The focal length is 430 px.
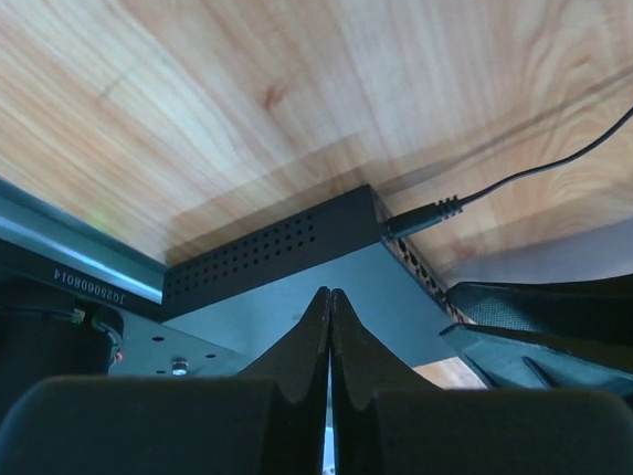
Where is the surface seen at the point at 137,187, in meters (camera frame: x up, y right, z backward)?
(0.017, -0.060, -0.146)

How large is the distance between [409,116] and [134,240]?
0.12 meters

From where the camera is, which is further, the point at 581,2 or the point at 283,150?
the point at 283,150

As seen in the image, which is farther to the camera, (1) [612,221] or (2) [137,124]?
(1) [612,221]

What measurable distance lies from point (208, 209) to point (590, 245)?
0.620 feet

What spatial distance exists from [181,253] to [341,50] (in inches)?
4.38

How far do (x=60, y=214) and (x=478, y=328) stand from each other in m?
0.17

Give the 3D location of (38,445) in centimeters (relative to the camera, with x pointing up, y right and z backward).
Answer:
(-1.4, -1.9, -3.0)

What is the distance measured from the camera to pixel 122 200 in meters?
0.15

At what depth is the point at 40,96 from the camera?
11.4 centimetres

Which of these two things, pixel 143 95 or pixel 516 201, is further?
pixel 516 201

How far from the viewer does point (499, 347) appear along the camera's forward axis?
184mm

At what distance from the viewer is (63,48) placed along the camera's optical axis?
0.10 metres

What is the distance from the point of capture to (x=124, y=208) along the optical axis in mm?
155

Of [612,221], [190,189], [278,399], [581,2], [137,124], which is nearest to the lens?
[278,399]

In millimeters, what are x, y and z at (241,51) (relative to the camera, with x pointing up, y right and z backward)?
(47, -19, -108)

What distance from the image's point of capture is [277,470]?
40 mm

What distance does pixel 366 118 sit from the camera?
0.426ft

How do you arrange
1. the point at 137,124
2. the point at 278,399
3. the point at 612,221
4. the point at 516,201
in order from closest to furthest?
the point at 278,399, the point at 137,124, the point at 516,201, the point at 612,221

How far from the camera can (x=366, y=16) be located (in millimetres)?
103

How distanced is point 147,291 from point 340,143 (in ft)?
0.41

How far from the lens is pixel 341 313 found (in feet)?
0.38
